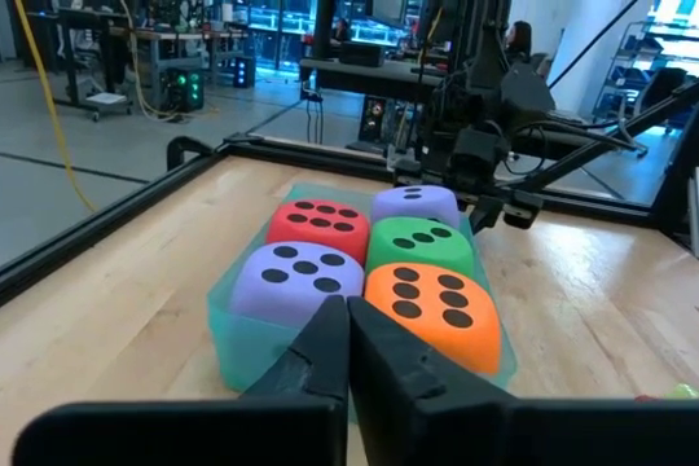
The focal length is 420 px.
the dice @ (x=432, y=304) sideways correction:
66 millimeters to the right
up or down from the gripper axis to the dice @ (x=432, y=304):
down
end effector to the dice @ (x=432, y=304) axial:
128 millimeters
